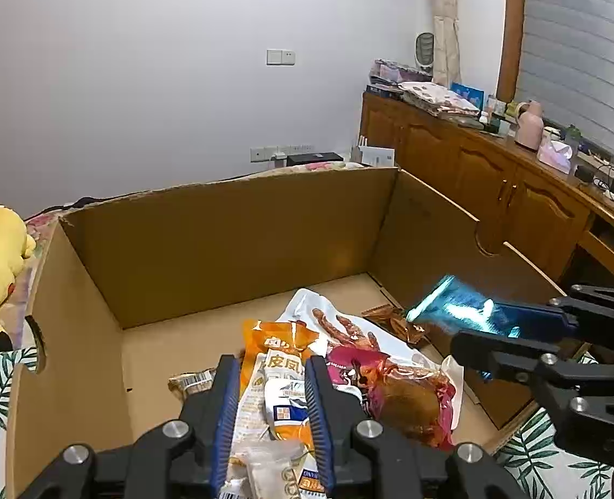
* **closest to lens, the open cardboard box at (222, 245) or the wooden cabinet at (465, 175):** the open cardboard box
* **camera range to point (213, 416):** 8.1 centimetres
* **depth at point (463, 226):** 25.5 centimetres
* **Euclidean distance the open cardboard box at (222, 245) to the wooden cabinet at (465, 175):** 152.7 centimetres
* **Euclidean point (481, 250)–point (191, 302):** 25.3 centimetres
